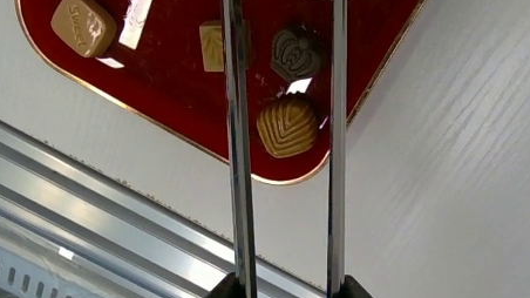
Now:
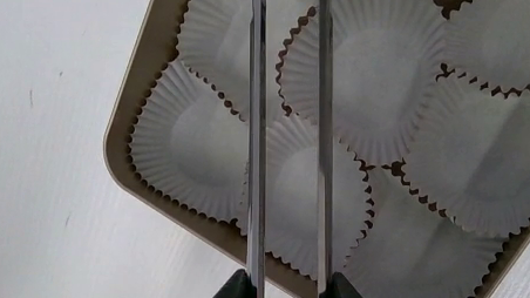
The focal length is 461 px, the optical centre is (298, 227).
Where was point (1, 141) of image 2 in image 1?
out of view
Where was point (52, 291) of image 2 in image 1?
out of view
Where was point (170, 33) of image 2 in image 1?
out of view
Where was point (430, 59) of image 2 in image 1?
out of view
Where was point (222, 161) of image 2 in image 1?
out of view
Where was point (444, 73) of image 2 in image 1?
out of view
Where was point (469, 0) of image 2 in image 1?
out of view
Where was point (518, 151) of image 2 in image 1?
out of view
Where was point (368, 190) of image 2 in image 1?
out of view
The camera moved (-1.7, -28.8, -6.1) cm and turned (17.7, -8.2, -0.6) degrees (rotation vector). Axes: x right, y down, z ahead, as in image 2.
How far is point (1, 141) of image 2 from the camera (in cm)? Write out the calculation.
In image 1: out of view, so can't triangulate
Depth ≈ 30.4 cm
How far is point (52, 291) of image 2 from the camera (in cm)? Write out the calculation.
In image 1: out of view, so can't triangulate
Depth ≈ 31.7 cm
